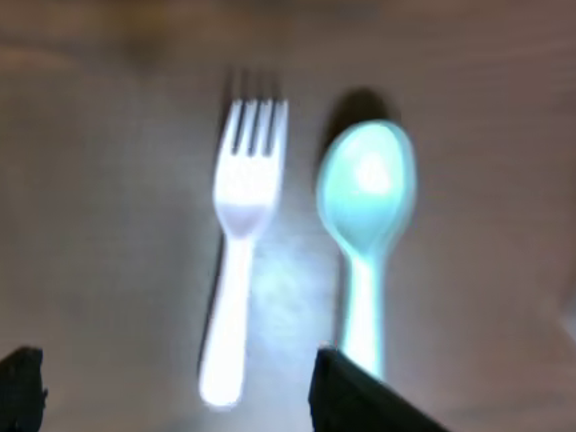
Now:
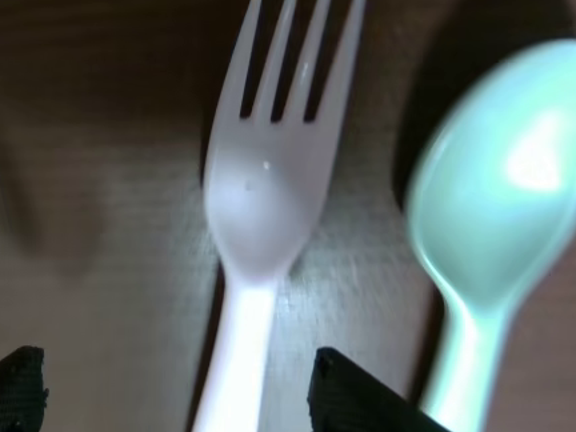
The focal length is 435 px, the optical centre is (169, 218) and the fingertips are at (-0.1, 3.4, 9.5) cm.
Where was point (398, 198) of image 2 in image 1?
[312, 192]
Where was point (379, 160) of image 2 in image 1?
[304, 172]
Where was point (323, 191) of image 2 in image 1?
[277, 191]
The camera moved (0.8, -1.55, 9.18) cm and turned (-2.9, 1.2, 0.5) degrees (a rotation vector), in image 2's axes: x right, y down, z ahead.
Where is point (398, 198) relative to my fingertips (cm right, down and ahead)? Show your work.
In image 1: (312, 192)
Lens distortion: small
Without the rotation = (312, 192) rotated by (2.9, -1.2, -0.5) degrees = (302, 169)
Parallax in x = 302 - 398 = -96 px
Pixels from centre = 302 - 169 = 133 px
Depth = (focal length · move right - pixels from centre · move ahead) / parallax = (435 · 0.8 - 133 · 9.18) / (-96) = (348 - 1220.94) / (-96) = -872.94 / (-96) = 9.1 cm
Right of the camera = (x - centre x) · depth / focal length = (398 - 169) · 9.1 / 435 = 4.8 cm
Down from the camera = (y - centre y) · depth / focal length = (198 - 218) · 9.1 / 435 = -0.4 cm
From the fingertips = (right, down, depth) - fingertips = (4.8, -0.4, 9.1) - (-0.1, 3.4, 9.5) = (4.9, -3.8, -0.4) cm
Would closing now pinch that exact spot? no
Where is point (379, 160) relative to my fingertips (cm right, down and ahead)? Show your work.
In image 1: (304, 172)
Lens distortion: small
Without the rotation = (304, 172) rotated by (2.9, -1.2, -0.5) degrees = (294, 149)
Parallax in x = 294 - 379 = -85 px
Pixels from centre = 294 - 169 = 125 px
Depth = (focal length · move right - pixels from centre · move ahead) / parallax = (435 · 0.8 - 125 · 9.18) / (-85) = (348 - 1147.5) / (-85) = -799.5 / (-85) = 9.4 cm
Right of the camera = (x - centre x) · depth / focal length = (379 - 169) · 9.4 / 435 = 4.5 cm
Down from the camera = (y - centre y) · depth / focal length = (160 - 218) · 9.4 / 435 = -1.3 cm
From the fingertips = (right, down, depth) - fingertips = (4.5, -1.3, 9.4) - (-0.1, 3.4, 9.5) = (4.6, -4.7, -0.1) cm
Would closing now pinch that exact spot? no
